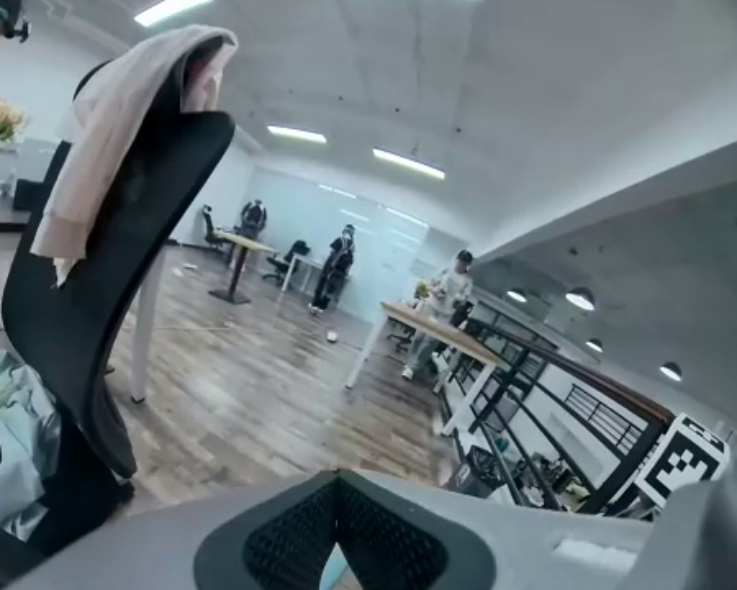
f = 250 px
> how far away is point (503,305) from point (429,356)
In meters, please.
5.165 m
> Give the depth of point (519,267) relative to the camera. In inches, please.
254.1 in
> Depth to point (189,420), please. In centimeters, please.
86.1 cm
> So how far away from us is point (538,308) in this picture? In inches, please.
252.0 in
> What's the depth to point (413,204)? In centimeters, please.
522.5 cm
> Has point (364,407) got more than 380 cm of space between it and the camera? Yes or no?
no
